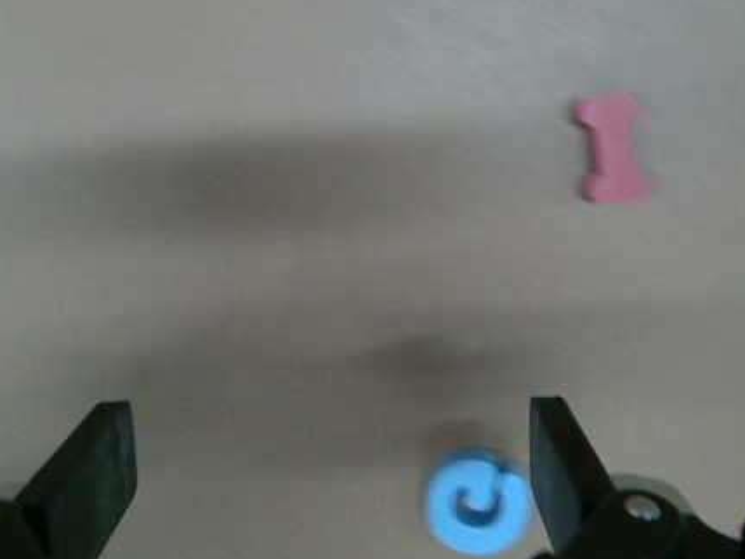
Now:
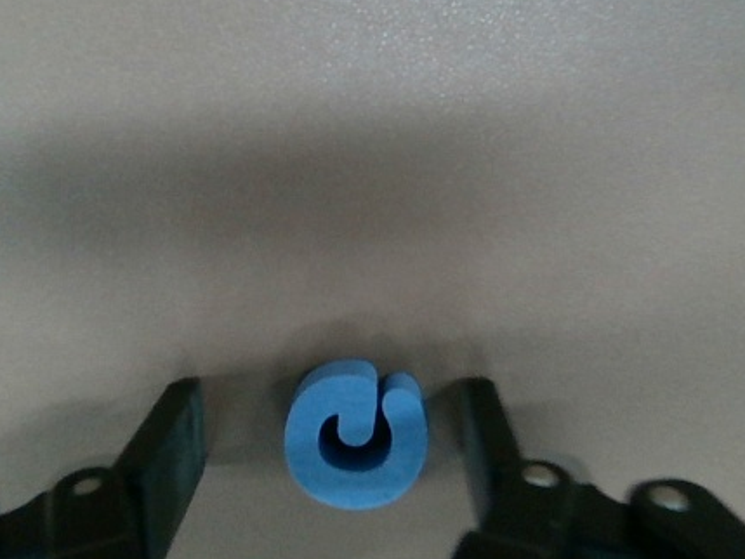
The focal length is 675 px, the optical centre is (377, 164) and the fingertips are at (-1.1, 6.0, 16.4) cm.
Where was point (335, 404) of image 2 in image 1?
[464, 479]
